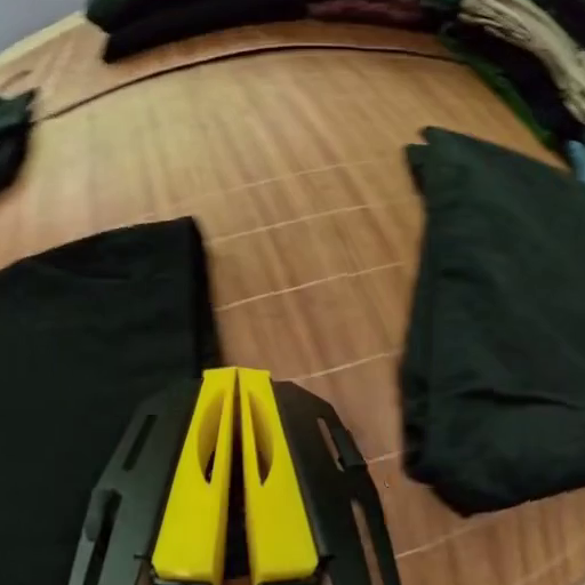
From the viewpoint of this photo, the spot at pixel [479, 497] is 12.5 centimetres away.
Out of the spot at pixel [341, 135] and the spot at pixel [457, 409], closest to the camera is the spot at pixel [457, 409].
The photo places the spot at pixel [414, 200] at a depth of 25.8 centimetres.
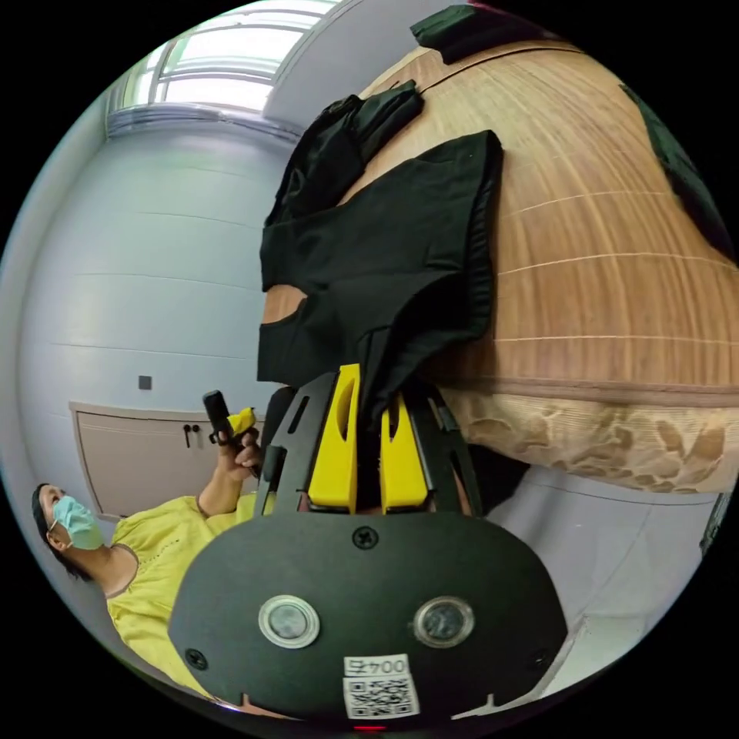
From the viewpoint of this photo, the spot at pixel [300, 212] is 47.1 centimetres away.
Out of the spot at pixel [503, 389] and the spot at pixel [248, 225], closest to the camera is the spot at pixel [503, 389].
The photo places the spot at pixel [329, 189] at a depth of 40.0 centimetres.
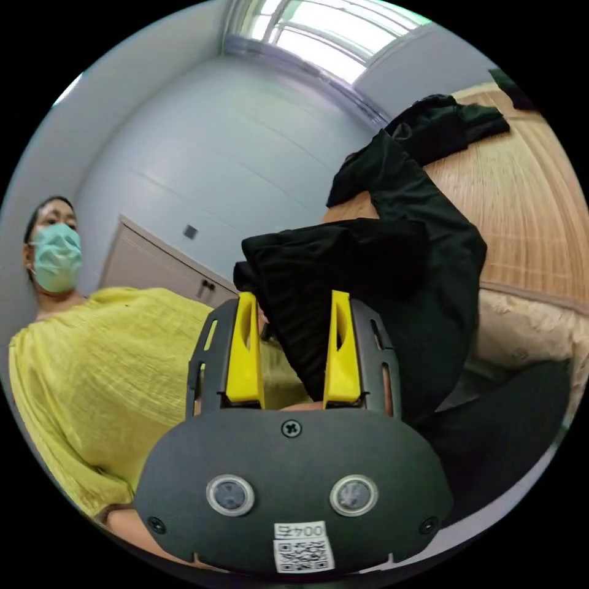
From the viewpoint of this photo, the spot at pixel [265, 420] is 4.5 centimetres away.
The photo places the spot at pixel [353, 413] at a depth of 4.6 centimetres.
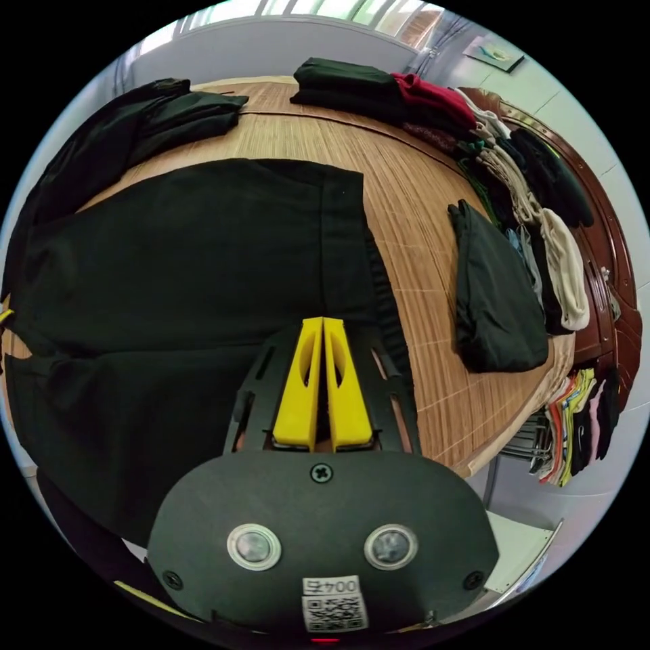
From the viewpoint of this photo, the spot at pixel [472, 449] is 16.2 centimetres away.
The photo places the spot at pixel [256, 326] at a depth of 13.8 centimetres.
